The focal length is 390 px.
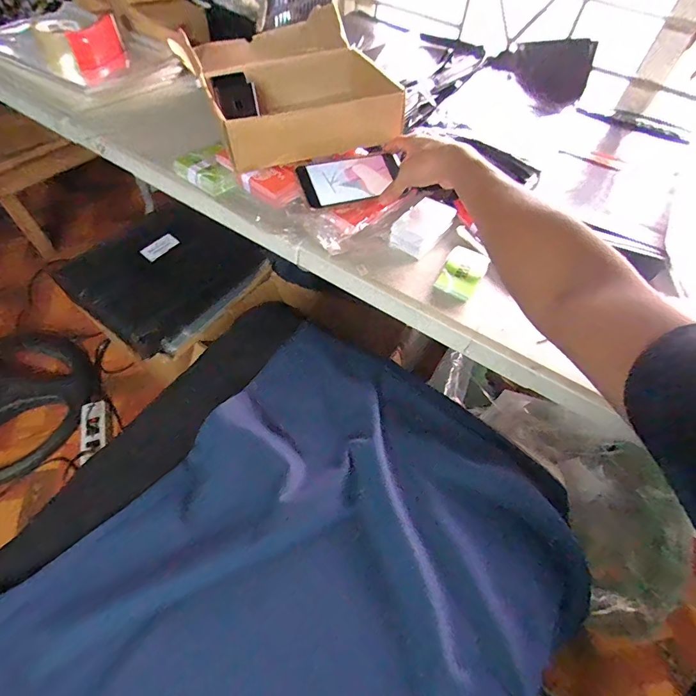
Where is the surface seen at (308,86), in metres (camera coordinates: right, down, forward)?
(-0.072, -0.480, 0.712)

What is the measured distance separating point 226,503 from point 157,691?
156mm

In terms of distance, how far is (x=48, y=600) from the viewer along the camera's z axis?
34.9cm

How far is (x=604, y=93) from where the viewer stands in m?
0.82

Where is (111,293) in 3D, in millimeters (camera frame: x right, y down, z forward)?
(-526, -122, 861)

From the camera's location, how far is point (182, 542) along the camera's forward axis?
1.290 feet

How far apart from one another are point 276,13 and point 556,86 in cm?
63.4

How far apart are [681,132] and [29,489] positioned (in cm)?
170.9

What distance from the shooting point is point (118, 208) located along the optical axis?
5.372 ft

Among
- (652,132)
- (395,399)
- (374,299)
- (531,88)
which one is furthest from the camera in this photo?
(531,88)

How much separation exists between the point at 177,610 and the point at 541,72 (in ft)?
3.75

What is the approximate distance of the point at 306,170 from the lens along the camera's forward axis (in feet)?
1.85

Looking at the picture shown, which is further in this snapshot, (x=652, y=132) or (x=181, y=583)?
(x=652, y=132)

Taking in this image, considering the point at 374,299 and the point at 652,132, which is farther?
the point at 652,132

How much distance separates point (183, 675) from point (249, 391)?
0.28 meters

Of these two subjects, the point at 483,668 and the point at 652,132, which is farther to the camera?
the point at 652,132

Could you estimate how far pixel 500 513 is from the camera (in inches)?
16.51

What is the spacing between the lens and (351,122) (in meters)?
0.60

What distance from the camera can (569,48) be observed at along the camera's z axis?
0.78 m

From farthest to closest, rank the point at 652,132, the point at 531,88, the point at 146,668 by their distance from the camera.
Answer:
the point at 531,88, the point at 652,132, the point at 146,668

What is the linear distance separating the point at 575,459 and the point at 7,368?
1525mm

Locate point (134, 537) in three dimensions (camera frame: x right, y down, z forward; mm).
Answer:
(-214, 189, 387)

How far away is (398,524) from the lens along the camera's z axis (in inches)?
16.12
